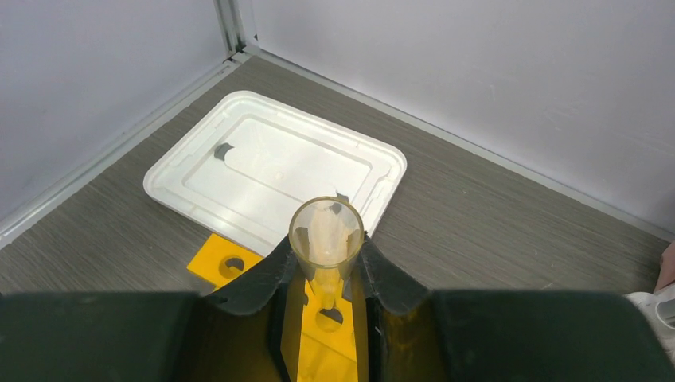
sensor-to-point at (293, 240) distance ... 11.7 centimetres.
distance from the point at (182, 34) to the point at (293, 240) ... 57.3 centimetres.
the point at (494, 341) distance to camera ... 3.1 centimetres.
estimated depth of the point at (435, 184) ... 45.9 centimetres.
